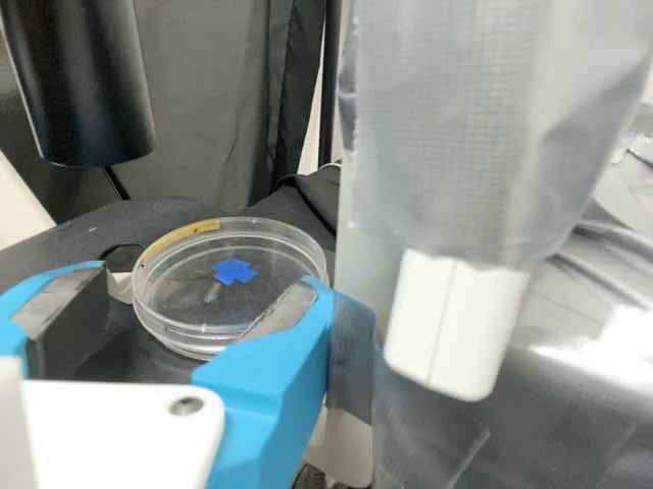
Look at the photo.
the white post width (real) (millimetres):
21
nearer item, the white post vs the black cylinder:
white post
